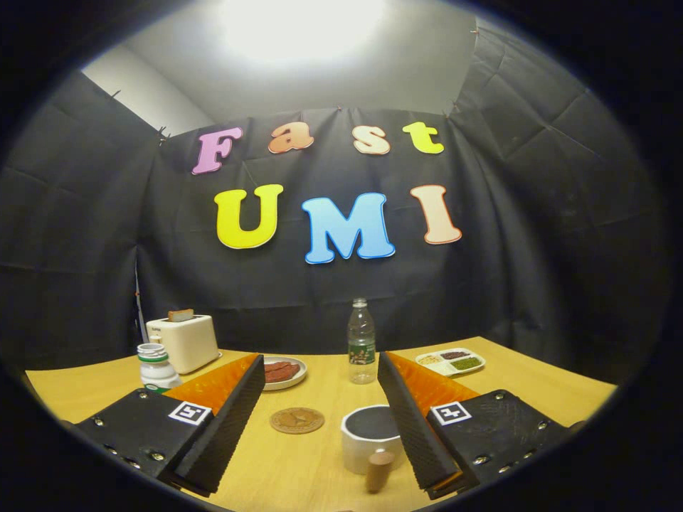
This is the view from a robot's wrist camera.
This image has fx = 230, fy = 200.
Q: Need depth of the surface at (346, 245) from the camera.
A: 90.8 cm
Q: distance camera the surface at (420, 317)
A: 85.2 cm
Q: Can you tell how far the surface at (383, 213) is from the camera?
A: 94.4 cm
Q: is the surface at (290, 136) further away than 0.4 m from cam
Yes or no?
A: yes
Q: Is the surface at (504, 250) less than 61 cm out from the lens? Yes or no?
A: no
